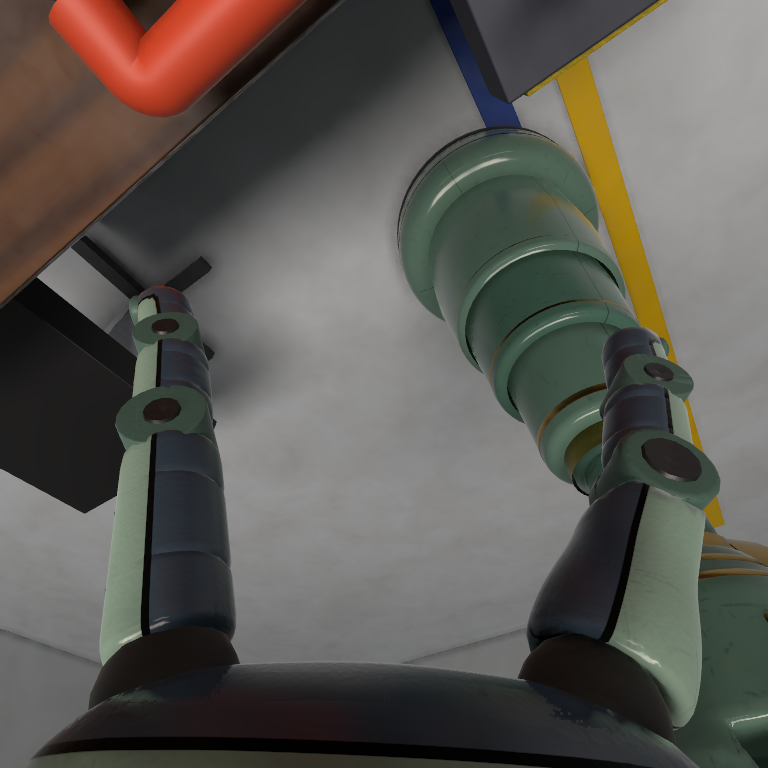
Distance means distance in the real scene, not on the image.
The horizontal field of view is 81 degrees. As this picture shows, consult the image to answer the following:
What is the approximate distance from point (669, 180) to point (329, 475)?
1464mm

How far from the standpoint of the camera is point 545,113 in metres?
1.029

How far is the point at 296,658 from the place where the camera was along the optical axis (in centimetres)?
295.5

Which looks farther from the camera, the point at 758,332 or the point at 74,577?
the point at 74,577

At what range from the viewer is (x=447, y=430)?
166.4cm

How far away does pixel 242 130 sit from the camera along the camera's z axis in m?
1.036

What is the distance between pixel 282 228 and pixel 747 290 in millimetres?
1369

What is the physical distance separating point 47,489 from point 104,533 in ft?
3.991

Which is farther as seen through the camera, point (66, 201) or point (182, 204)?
point (182, 204)

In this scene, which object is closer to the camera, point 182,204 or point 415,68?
point 415,68

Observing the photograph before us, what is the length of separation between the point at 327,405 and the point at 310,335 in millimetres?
293

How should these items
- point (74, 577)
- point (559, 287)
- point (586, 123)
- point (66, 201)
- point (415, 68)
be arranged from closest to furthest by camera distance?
point (66, 201) → point (559, 287) → point (415, 68) → point (586, 123) → point (74, 577)

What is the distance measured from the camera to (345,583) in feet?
7.723

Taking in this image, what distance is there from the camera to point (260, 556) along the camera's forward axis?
2170 mm

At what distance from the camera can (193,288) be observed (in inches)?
50.42

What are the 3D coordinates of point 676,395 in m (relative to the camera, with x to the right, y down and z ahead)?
(0.048, 0.002, 0.073)

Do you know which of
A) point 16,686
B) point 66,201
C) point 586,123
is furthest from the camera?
point 16,686

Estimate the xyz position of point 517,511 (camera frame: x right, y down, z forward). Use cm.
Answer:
(59.8, 57.1, 199.2)

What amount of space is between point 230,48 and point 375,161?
905 mm

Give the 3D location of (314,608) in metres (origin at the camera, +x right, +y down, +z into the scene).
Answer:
(-0.394, 1.272, 2.521)

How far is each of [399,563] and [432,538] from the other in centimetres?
26.5

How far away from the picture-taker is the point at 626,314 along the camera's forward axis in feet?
2.052

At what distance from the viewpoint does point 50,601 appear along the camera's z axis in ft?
7.861
